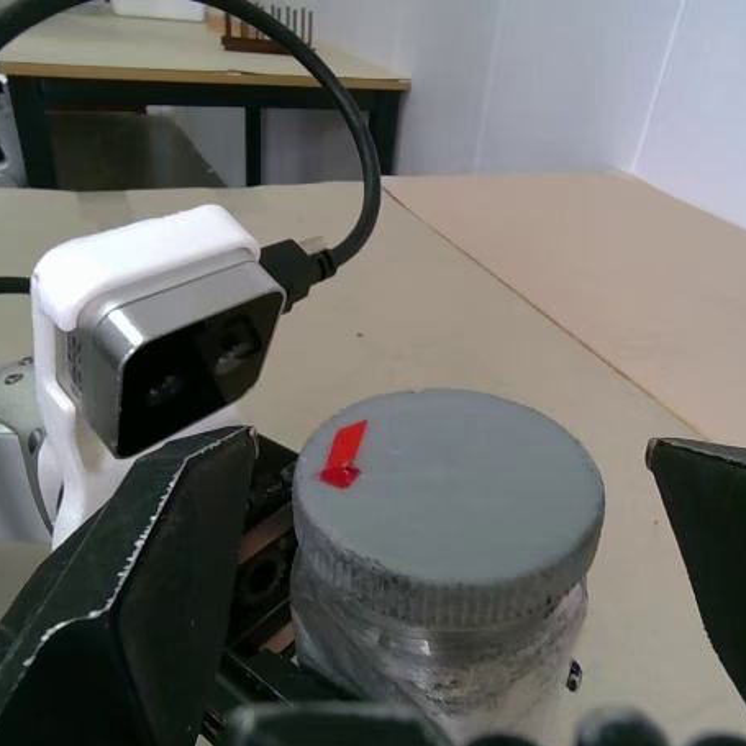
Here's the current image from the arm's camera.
Measure the width of the grey lid at x=471, y=512 from the image. [centimetres]
Answer:
4.5 cm.
depth of the grey lid at x=471, y=512
[centimetres]
Answer:
9.1 cm.
